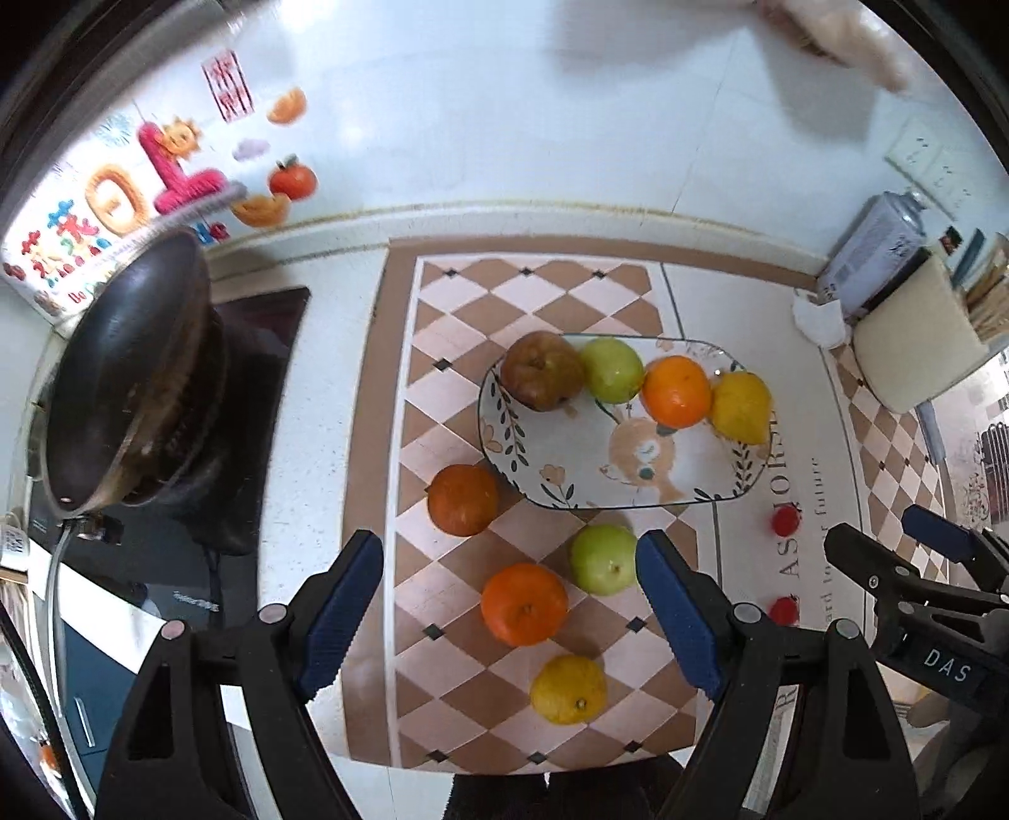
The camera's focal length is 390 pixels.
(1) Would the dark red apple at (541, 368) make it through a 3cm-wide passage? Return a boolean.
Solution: false
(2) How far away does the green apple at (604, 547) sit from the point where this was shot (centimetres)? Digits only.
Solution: 25.3
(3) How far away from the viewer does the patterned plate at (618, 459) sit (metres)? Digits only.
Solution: 0.325
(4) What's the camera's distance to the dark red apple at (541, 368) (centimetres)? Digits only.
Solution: 28.6
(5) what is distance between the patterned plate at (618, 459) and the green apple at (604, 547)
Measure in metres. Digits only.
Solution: 0.095
